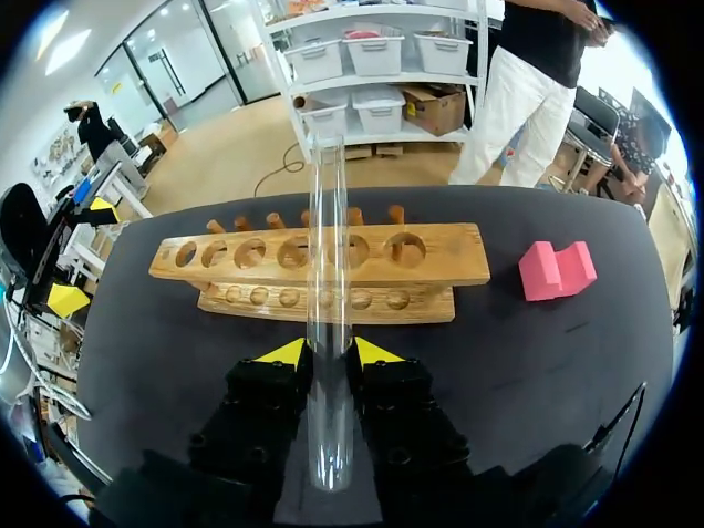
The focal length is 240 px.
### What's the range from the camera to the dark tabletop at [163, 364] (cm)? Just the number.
18.1

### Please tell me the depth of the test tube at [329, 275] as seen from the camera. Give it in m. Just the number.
0.095

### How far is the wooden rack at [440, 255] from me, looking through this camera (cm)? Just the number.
11.4

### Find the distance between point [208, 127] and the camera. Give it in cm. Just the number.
239.9

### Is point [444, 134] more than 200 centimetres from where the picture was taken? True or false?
false

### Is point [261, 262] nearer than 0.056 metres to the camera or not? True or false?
false

